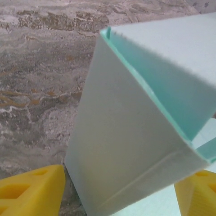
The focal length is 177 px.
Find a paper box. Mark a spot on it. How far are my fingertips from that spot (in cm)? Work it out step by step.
Where the fingertips would meet: at (119, 174), depth ≈ 9.3 cm
Paper box: at (119, 135), depth ≈ 5.6 cm
Ahead = object depth − fingertip depth = 5.6 − 9.3 = -3.7 cm
Right of the fingertips ≈ -0.1 cm
Down from the fingertips ≈ -2.6 cm
Total distance = √(ahead² + right² + down²) = √((-3.7)² + (-0.1)² + (-2.6)²) = 4.5 cm
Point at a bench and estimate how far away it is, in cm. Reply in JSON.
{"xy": [24, 90], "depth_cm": 13.8}
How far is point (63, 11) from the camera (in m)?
0.21
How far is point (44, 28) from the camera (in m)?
0.18
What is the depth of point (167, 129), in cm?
4.2
